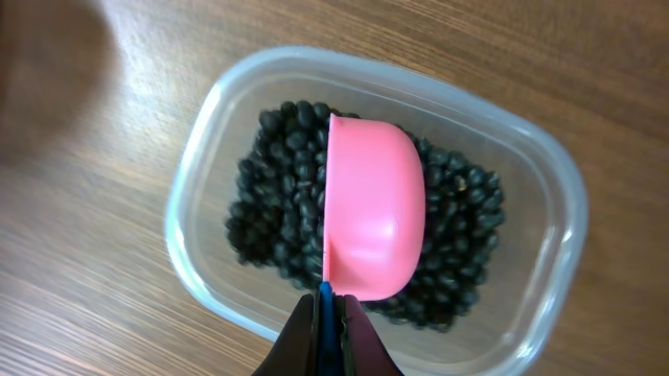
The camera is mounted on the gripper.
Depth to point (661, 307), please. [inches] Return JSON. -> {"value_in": 7.8}
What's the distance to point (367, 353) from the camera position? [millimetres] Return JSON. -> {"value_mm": 62}
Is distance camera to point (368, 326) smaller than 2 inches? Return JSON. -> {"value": false}
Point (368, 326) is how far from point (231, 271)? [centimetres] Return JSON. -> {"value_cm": 15.6}
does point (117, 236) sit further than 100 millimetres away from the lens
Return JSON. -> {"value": true}
